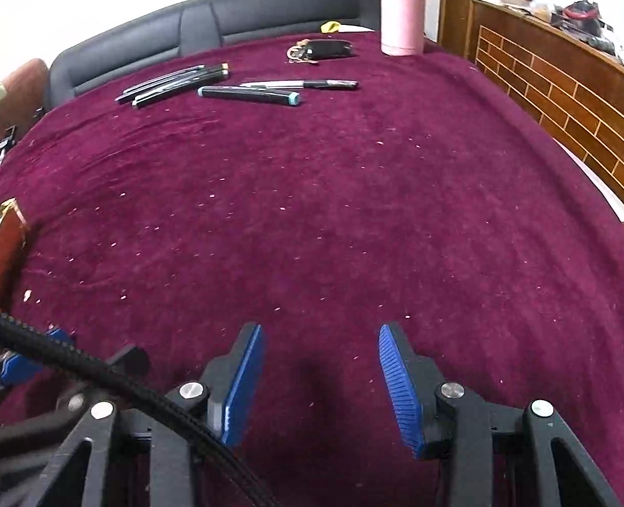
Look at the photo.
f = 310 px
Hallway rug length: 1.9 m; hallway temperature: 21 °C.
Depth reading at the spot located at (328, 49)?
=> I'd estimate 0.393 m.
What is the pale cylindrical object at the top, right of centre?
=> It looks like a pink bottle or tumbler.
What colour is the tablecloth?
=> The tablecloth is dark maroon.
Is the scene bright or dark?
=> Bright
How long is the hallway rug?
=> 1.9 m
